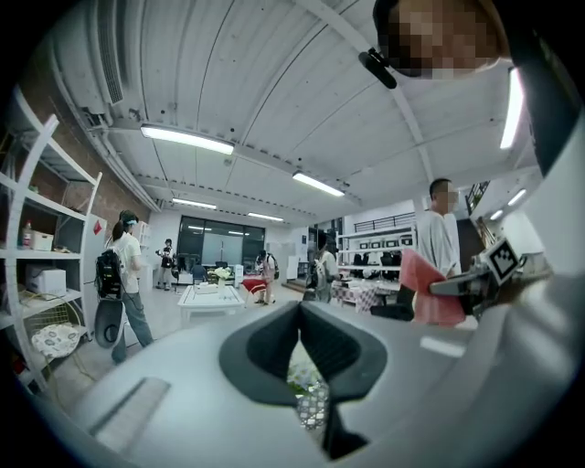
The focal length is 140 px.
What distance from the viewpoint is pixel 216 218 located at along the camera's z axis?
176.38 inches

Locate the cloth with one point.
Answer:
[438,309]

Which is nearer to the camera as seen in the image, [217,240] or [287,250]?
[217,240]

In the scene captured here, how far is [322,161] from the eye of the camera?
7.409 ft

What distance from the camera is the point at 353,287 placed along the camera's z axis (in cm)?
196.7

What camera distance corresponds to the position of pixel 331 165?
2360 mm

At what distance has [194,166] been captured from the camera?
225.8 cm

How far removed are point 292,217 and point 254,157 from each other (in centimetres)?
293.3

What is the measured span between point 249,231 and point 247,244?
49.2 centimetres

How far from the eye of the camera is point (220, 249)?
454.1cm

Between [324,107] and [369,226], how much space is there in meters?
6.565

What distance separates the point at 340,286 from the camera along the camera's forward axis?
2.046 m

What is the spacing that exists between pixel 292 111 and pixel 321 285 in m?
2.374

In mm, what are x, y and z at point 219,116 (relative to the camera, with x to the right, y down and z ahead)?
(-956, -1483, 1306)

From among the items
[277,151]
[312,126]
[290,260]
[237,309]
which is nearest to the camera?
[237,309]

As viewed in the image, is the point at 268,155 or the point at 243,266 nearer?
the point at 268,155

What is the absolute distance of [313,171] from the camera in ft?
8.438

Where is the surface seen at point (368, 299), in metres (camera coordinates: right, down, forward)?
(1.098, 0.990, 1.807)
